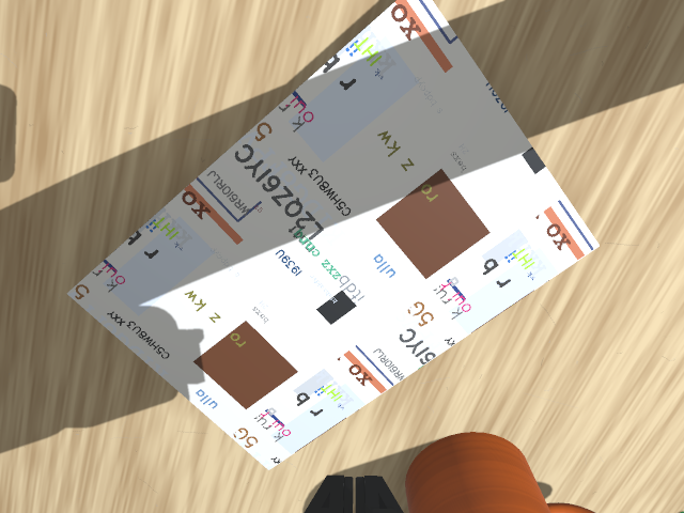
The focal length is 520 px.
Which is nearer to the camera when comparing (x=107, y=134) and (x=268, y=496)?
(x=107, y=134)

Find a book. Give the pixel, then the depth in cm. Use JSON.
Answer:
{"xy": [341, 241], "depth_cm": 22.3}

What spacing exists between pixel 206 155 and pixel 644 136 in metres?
0.188

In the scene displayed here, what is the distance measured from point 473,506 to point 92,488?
0.208 metres

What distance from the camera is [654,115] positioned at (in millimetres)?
220

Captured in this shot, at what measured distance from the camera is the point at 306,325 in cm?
23.8

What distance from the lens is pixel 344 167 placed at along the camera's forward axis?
21.1 cm

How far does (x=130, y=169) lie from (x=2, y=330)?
4.28 inches

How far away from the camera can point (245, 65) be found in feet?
0.690

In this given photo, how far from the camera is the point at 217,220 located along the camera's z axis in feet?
0.717

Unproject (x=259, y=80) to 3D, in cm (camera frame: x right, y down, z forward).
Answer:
(-3.4, -7.2, 21.2)

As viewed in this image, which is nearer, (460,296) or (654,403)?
(460,296)

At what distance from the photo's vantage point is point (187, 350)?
0.793 feet

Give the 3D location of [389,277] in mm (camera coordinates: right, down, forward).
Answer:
(21, 9, 229)

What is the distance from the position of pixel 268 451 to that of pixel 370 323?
89 millimetres

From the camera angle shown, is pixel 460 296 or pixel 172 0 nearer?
pixel 172 0

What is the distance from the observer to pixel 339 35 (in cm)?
20.6

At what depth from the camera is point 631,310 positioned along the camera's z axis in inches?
9.99
